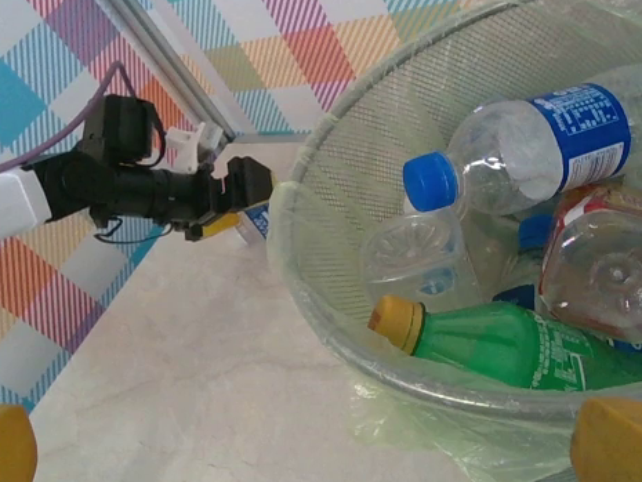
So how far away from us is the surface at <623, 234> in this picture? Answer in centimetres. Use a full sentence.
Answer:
Relative to the camera, the surface at <623, 234> sits at a depth of 23.9 cm.
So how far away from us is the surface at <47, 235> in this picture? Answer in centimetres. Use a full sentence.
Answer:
Relative to the camera, the surface at <47, 235> sits at a depth of 79.1 cm.
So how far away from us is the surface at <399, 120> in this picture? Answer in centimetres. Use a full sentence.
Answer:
Relative to the camera, the surface at <399, 120> sits at a depth of 35.6 cm.
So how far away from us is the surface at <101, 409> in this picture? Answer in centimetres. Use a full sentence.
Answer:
Relative to the camera, the surface at <101, 409> sits at a depth of 68.1 cm.
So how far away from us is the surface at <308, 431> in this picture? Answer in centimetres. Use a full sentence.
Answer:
Relative to the camera, the surface at <308, 431> sits at a depth of 53.1 cm.
